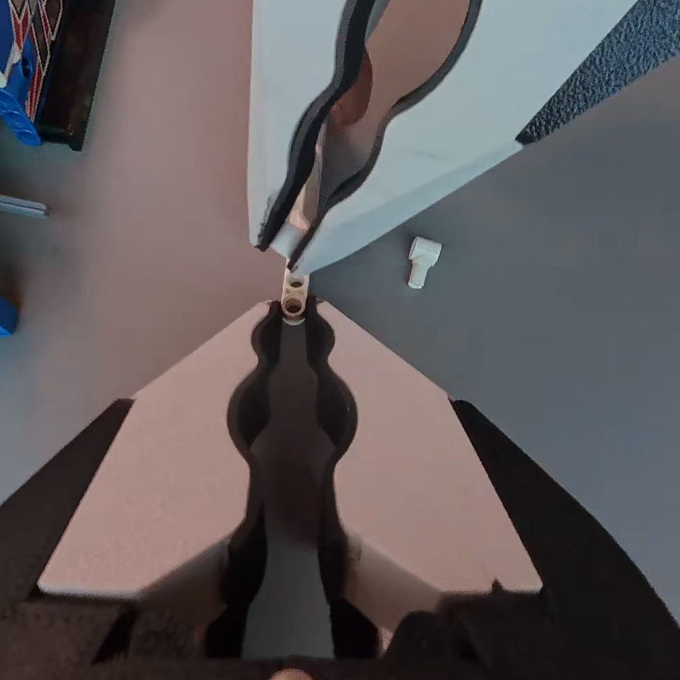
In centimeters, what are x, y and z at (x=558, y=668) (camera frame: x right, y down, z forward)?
(2.4, 3.7, 5.8)

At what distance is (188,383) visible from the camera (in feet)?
0.319

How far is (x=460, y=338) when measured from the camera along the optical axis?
0.535 feet

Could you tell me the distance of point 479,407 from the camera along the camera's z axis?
6.20 inches

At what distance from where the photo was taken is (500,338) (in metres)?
0.165

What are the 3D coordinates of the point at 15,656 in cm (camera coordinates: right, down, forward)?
(-3.6, 3.5, 5.3)

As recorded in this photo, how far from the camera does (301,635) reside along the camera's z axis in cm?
13.0

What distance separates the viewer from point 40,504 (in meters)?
0.071

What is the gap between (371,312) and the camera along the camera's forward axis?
0.528ft

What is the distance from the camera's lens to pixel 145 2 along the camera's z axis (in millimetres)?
183

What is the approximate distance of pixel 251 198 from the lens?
0.131m
